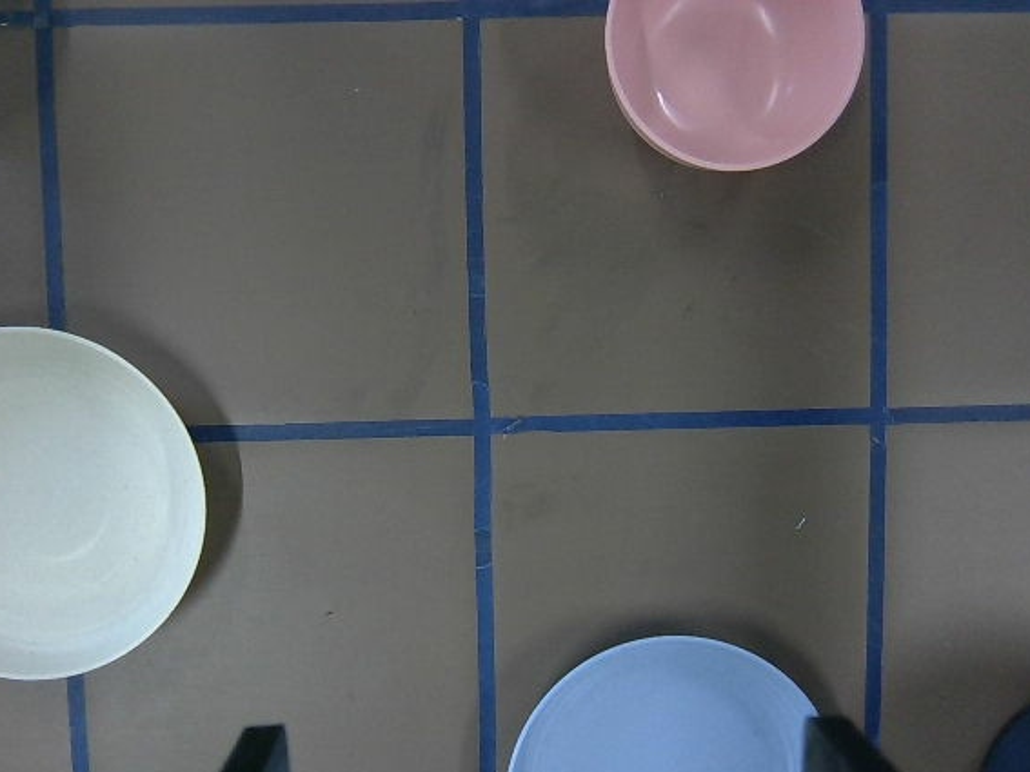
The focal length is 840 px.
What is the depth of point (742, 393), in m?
0.503
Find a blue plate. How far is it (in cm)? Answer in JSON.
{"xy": [665, 763], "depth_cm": 51.7}
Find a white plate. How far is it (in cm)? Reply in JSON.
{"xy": [39, 504], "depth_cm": 49.3}
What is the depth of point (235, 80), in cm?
48.2
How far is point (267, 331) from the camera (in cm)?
49.3
